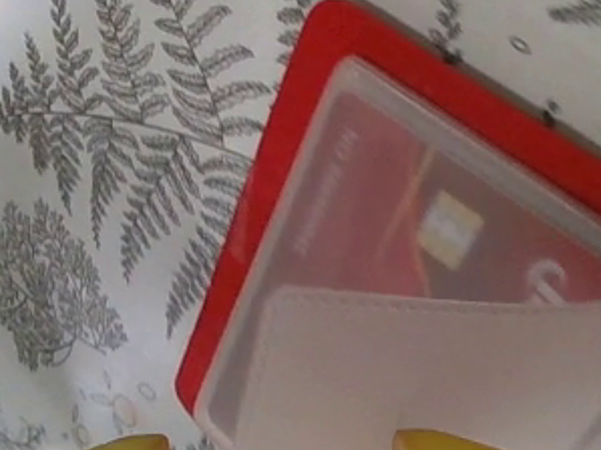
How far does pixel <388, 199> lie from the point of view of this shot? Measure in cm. 13.1 cm.
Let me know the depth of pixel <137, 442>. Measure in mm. 87 mm.
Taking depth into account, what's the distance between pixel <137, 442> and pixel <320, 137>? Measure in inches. 2.6 in.
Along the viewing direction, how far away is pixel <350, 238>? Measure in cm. 13.9 cm.
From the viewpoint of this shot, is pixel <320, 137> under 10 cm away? No.
